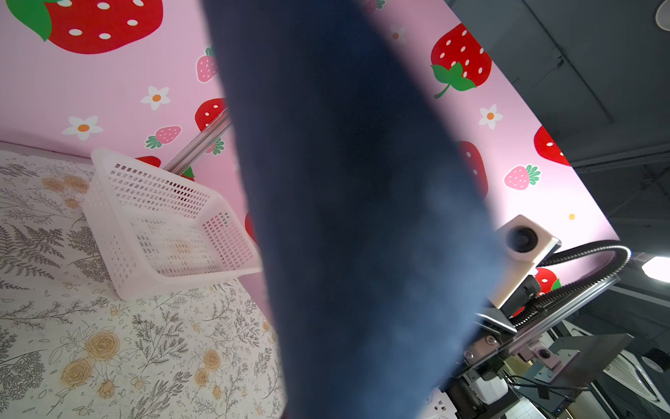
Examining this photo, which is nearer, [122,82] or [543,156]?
[122,82]

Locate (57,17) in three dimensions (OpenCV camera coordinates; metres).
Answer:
(-0.381, -0.271, 0.334)

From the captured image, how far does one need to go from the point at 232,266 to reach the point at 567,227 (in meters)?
0.942

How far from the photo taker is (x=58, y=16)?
0.334 meters

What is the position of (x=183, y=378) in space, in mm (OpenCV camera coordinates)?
(-237, 245, 389)

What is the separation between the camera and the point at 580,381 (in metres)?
0.511

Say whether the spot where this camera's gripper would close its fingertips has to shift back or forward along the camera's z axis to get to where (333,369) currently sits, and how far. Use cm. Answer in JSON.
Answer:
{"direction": "back", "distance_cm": 1.8}

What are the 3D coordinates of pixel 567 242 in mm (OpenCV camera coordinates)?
(682, 58, 659)

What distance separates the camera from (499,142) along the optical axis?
0.658 meters

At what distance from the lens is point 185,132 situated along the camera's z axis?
0.683 metres

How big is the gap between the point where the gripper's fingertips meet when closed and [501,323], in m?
0.168

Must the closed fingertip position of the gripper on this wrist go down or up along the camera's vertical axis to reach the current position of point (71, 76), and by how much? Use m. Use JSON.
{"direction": "up", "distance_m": 0.279}

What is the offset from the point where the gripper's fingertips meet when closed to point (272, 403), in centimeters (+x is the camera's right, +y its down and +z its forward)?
(-11.7, 33.0, 42.7)

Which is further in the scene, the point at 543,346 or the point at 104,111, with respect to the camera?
the point at 543,346

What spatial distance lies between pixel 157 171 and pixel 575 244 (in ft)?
3.560

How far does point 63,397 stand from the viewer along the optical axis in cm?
26.5

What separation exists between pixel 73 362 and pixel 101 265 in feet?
0.499

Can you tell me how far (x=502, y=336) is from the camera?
0.629 feet

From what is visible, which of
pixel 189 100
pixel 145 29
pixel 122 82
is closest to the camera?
pixel 145 29

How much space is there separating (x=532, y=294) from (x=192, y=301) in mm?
578

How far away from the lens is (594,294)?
0.642 m

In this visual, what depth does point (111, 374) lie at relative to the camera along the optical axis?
1.029 feet

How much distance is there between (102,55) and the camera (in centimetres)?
40.4

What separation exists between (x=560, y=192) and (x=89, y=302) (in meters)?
1.065

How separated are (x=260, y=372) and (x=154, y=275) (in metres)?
0.342

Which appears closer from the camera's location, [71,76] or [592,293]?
[71,76]

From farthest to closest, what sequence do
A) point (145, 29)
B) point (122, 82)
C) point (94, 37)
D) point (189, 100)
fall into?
point (189, 100) → point (122, 82) → point (145, 29) → point (94, 37)
